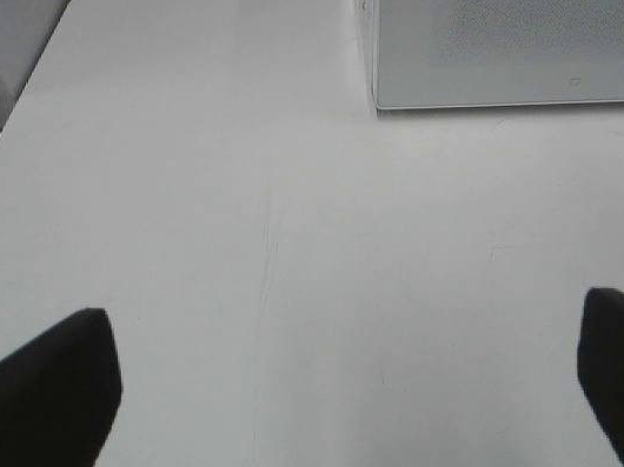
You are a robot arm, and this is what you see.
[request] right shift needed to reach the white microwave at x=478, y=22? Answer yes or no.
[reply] Yes
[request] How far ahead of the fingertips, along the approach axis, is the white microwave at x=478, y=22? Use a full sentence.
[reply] In the pointing direction, the distance still to close between the jaws and the white microwave at x=478, y=22 is 38cm.
